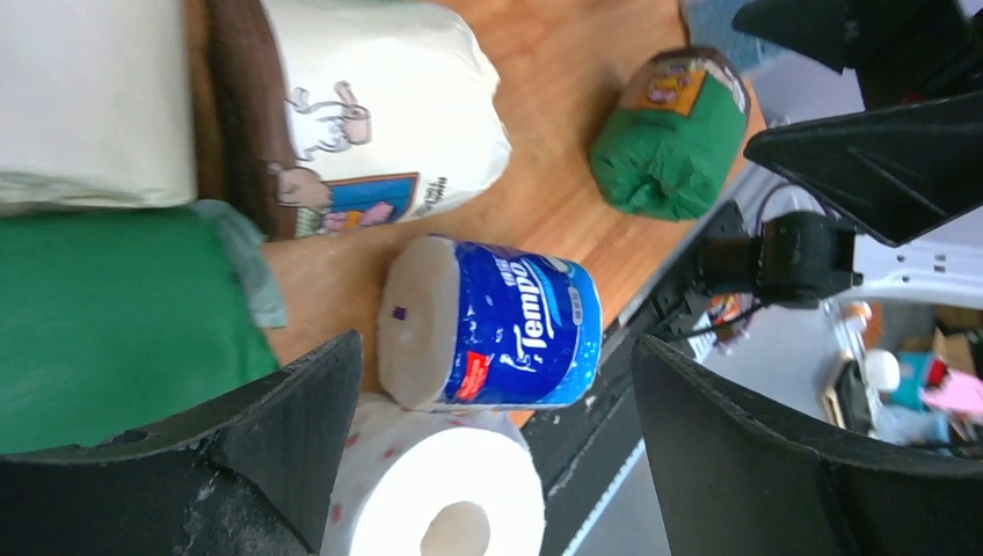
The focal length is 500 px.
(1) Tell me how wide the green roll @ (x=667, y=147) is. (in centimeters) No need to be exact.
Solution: 11 cm.
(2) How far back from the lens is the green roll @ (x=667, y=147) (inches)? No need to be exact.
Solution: 15 in.
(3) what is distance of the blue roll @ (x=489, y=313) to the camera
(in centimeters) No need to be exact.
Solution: 27 cm.
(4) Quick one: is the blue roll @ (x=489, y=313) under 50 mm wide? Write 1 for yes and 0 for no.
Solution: 0
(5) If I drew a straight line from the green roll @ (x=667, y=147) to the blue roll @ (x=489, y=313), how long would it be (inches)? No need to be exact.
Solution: 9 in.
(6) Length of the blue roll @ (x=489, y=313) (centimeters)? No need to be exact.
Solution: 14 cm.
